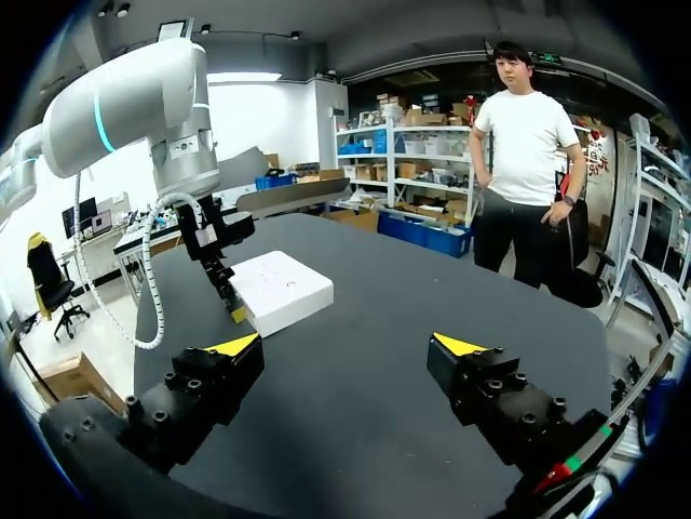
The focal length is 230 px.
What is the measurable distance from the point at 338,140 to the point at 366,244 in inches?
143.01

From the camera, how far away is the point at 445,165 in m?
2.578

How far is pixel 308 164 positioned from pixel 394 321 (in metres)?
3.624

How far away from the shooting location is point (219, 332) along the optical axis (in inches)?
12.03

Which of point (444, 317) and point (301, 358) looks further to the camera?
point (444, 317)

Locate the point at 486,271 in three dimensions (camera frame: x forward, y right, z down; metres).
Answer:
(0.451, 0.315, 0.027)

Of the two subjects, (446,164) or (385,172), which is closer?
(446,164)

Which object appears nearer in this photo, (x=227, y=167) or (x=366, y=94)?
(x=227, y=167)

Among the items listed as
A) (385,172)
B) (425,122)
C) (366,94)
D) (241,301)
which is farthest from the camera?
(366,94)

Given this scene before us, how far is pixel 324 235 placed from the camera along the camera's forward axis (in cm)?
70.6

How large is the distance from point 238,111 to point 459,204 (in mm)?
3437

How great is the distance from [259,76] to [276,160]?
1.476 m

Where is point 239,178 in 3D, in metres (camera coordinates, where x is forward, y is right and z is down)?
(2.858, -1.562, -1.164)

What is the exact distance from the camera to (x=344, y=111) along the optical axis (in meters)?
3.588

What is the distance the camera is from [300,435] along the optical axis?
171 mm

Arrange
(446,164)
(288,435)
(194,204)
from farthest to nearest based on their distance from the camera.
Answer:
1. (446,164)
2. (194,204)
3. (288,435)

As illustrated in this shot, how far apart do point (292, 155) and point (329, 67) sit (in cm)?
173.1

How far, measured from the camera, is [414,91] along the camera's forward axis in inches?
130.18

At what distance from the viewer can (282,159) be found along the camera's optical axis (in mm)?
3436

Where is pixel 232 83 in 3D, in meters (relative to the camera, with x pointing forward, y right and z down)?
(2.394, -1.790, -2.734)

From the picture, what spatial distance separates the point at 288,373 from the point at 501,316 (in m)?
0.338

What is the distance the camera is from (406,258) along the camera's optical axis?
1.742 ft

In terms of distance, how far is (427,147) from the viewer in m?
2.409
